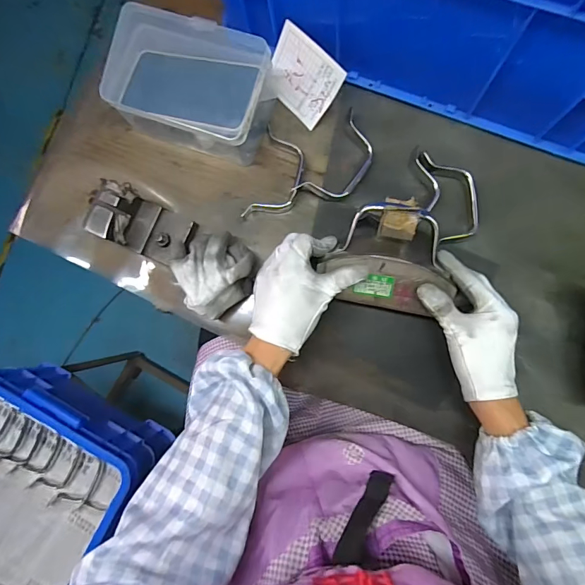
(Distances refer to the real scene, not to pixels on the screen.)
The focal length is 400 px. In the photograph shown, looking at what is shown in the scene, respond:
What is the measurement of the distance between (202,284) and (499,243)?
345 millimetres

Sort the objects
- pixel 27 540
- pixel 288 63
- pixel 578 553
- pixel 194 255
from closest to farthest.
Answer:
pixel 578 553, pixel 194 255, pixel 288 63, pixel 27 540

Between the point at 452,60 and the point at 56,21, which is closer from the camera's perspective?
the point at 452,60

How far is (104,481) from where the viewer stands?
666mm

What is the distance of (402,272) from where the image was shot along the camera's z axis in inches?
15.63

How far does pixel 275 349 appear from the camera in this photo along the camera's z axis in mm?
383

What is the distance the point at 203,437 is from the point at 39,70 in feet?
6.65

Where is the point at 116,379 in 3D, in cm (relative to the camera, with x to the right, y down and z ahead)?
(-54.4, 26.8, 122.9)

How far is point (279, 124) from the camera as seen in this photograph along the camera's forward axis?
507 mm

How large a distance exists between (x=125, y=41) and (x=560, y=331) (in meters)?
0.58

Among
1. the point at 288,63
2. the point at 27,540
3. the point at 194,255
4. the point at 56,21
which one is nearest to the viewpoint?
the point at 194,255

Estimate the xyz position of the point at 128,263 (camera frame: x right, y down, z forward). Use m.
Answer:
(-0.207, -0.037, 0.500)

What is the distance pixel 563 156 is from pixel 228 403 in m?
0.46

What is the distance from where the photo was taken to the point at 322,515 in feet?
1.24

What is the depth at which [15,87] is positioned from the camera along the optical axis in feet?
5.54

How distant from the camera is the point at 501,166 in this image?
1.501 ft

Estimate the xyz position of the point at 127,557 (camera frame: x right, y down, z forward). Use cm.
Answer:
(-12.5, 20.0, 30.3)

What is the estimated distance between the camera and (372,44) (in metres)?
0.46

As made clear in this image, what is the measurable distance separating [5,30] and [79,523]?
190.8 centimetres

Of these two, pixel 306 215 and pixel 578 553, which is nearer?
pixel 578 553

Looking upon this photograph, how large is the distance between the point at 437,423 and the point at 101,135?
544 millimetres

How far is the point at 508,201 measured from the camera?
462mm
